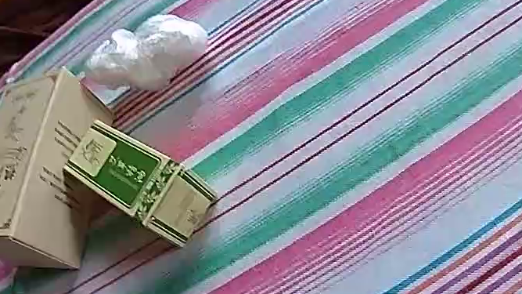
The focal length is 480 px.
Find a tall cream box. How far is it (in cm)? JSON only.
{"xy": [30, 176], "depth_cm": 21.2}
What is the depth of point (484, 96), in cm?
18.6
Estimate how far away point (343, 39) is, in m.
0.230
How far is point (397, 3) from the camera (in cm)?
22.5
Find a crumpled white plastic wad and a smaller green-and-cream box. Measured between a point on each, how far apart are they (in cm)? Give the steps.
Crumpled white plastic wad: pixel (147, 54), depth: about 24.4 cm
Smaller green-and-cream box: pixel (143, 187), depth: about 20.3 cm
Difference in the image plane: about 6.9 cm
Depth difference = 24.4 - 20.3 = 4.1 cm
Straight-line distance = sqrt(difference in the image plane^2 + depth difference^2) = sqrt(6.9^2 + 4.1^2) = 8.0 cm
